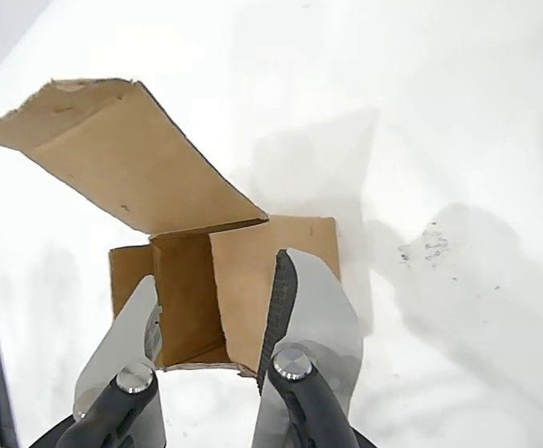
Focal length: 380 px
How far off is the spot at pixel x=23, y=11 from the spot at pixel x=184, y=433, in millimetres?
Approximately 2067 millimetres.
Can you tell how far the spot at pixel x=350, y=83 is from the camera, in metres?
Approximately 0.23 metres.
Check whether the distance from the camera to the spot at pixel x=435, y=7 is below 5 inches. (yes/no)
No.
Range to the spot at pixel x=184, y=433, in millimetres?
Approximately 309 millimetres.
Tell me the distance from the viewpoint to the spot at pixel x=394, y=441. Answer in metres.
Approximately 0.22 metres.
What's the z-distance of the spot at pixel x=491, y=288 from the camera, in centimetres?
Approximately 20 centimetres.
